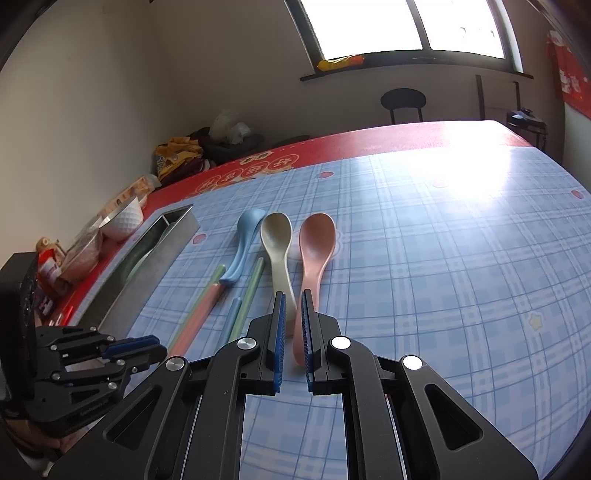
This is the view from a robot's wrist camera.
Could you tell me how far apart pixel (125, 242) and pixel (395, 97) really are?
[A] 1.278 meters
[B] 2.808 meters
[A]
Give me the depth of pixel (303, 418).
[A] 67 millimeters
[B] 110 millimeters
[B]
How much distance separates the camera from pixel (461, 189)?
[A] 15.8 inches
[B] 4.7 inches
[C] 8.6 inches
[C]
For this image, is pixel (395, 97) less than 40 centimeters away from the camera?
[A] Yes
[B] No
[B]
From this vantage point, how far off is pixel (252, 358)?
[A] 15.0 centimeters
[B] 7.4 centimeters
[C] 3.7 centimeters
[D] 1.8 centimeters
[B]
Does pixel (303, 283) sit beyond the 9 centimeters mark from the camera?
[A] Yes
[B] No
[A]
